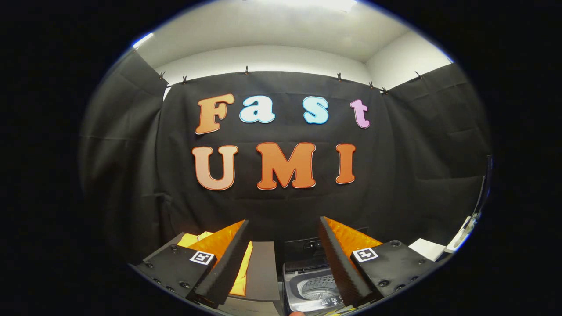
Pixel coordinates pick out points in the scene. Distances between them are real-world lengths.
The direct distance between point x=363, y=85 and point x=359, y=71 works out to 42.8cm.
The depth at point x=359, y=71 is 123.9cm.
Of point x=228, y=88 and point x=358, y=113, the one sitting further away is point x=358, y=113.
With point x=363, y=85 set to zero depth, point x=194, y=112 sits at -25.4cm.
